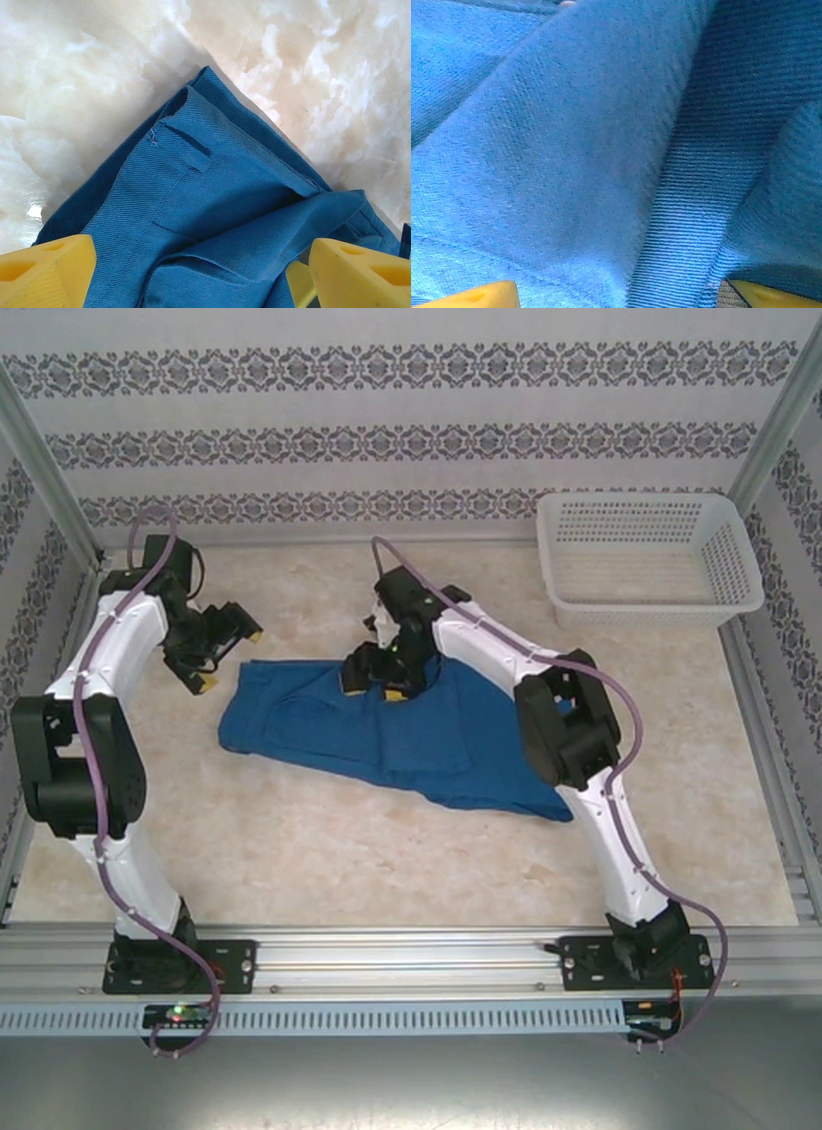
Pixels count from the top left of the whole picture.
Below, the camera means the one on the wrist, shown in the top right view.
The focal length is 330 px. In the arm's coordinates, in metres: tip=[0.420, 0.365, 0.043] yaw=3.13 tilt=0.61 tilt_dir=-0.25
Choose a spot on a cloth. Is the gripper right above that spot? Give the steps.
Cloth: pixel (603, 161)
Where the gripper would land: (641, 275)
Gap right in the picture ≈ -0.013 m
Gap up in the picture ≈ 0.035 m
Picture right, in the arm's axes = (cos(yaw), sin(yaw)) = (cos(3.13), sin(3.13)) = (-1.000, 0.012)
Picture up, in the arm's axes = (-sin(yaw), cos(yaw)) = (-0.012, -1.000)
Move = gap right × picture right + gap up × picture up = -0.013 × (-1.000, 0.012) + 0.035 × (-0.012, -1.000) = (0.013, -0.035) m
Target = tip + move = (0.420, 0.365) + (0.013, -0.035) = (0.433, 0.330) m
Distance to move = √(0.013² + (-0.035)²) = 0.037 m
Lined up (within 0.02 m)? 0.037 ≥ 0.02, so no
